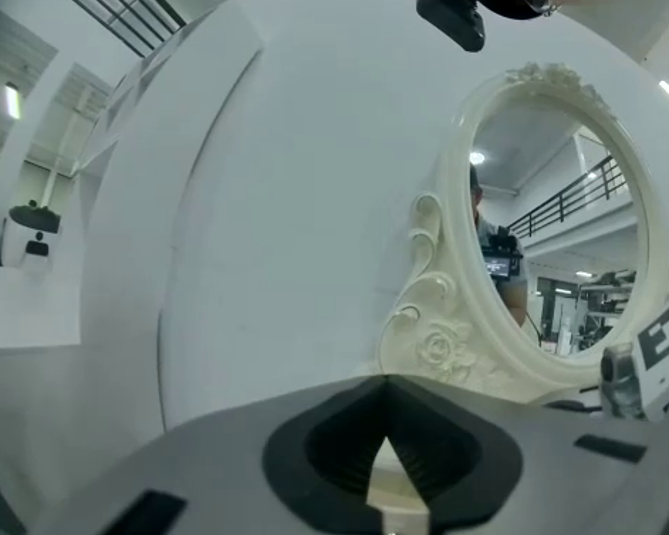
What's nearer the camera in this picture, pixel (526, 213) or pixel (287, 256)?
pixel (526, 213)

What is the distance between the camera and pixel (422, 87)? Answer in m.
0.380

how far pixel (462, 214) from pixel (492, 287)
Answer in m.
0.113

